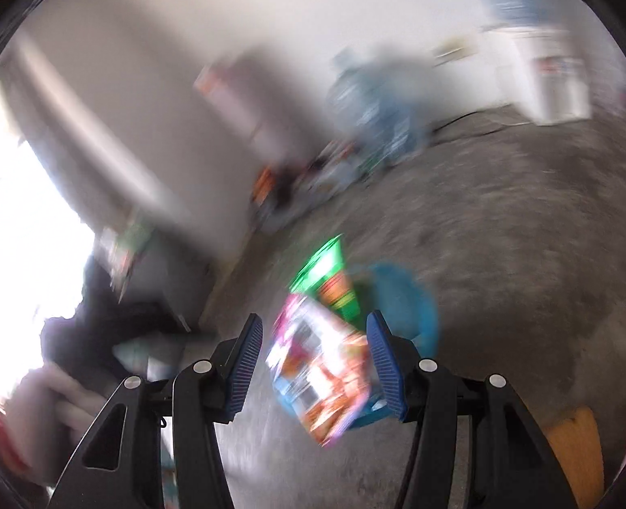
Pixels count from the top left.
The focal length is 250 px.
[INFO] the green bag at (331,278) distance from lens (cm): 33.9
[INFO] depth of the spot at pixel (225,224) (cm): 124.8
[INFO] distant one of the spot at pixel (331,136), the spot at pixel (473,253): spot at pixel (331,136)
